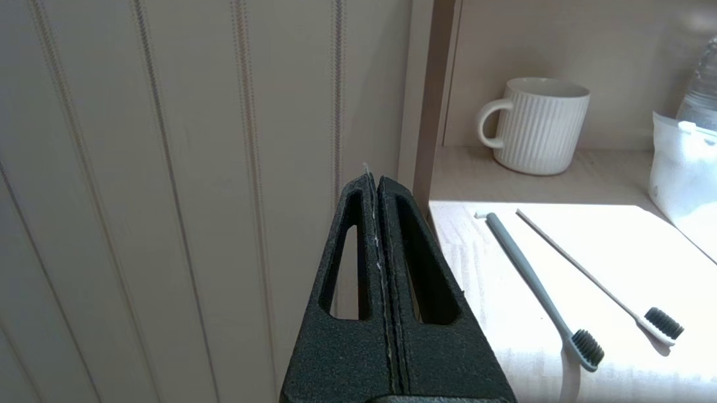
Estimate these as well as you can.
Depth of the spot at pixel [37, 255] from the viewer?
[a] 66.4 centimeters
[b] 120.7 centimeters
[a]
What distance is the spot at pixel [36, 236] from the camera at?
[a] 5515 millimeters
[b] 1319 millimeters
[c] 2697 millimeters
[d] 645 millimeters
[d]
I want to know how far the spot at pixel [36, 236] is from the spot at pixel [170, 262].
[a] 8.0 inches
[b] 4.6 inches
[a]
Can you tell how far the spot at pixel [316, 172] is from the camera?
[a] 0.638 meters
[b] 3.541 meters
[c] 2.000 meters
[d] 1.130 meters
[a]
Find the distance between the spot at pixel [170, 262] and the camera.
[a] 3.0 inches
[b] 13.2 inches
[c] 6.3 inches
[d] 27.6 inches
[d]
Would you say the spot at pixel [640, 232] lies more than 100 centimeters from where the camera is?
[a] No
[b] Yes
[a]
